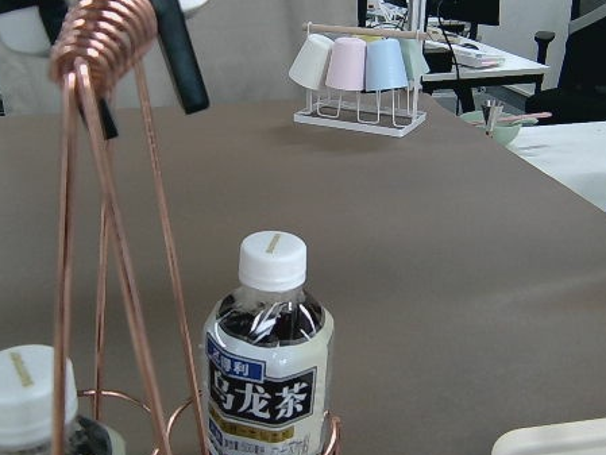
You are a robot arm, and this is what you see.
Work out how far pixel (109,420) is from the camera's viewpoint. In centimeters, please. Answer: 48.3 centimeters
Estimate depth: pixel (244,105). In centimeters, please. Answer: 132.4 centimeters
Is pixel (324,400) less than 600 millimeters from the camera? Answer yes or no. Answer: Yes
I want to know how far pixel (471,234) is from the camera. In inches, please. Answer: 30.1 inches
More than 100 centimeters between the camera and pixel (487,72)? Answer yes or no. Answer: Yes
